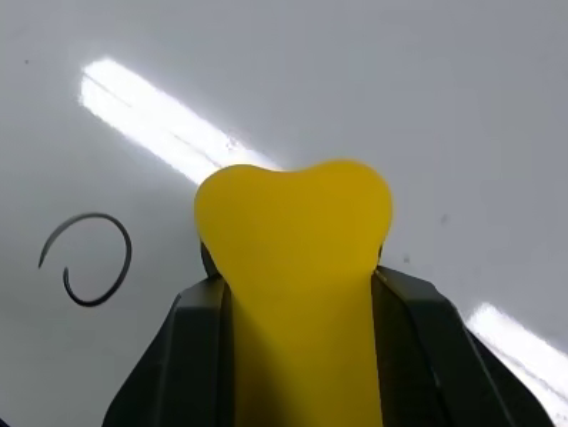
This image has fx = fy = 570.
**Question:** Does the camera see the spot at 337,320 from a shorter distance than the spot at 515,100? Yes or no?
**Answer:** Yes

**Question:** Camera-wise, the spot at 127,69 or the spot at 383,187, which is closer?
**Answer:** The spot at 383,187

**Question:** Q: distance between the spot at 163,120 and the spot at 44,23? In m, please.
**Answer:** 0.052 m

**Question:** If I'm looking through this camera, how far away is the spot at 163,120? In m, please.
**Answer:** 0.167 m

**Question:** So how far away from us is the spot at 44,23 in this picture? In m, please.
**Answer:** 0.174 m

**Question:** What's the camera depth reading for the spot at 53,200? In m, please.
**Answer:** 0.163 m

